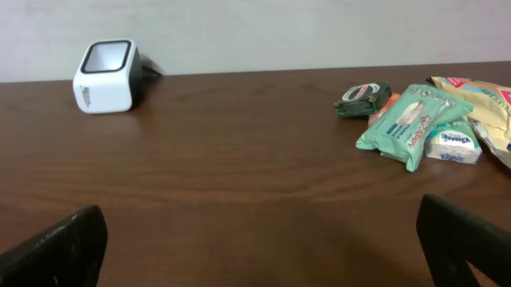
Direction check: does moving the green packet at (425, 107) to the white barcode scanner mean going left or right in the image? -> left
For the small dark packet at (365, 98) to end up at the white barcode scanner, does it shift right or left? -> left
